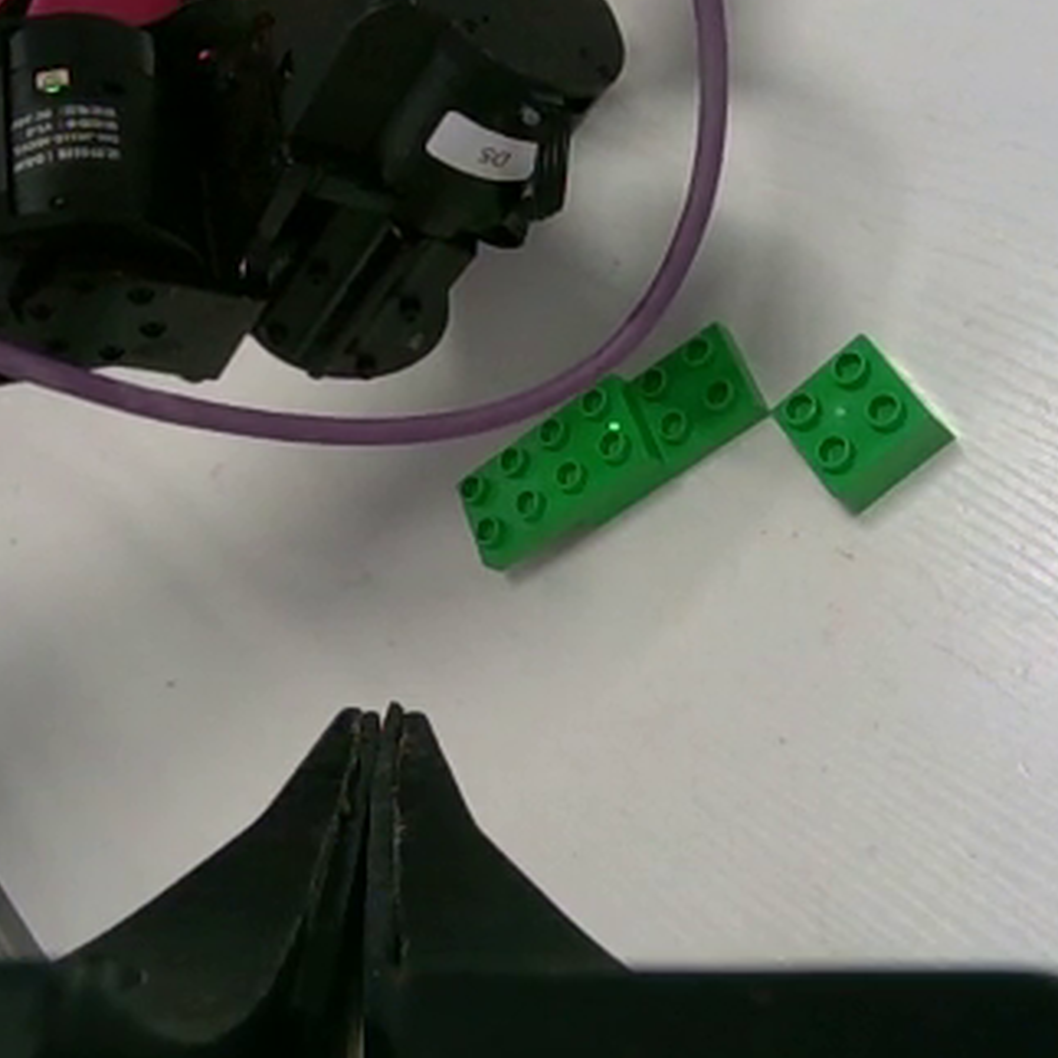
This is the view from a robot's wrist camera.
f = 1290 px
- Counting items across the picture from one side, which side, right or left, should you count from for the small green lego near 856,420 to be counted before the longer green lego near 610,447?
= right
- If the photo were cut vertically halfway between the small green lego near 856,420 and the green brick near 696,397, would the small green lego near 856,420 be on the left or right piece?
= right
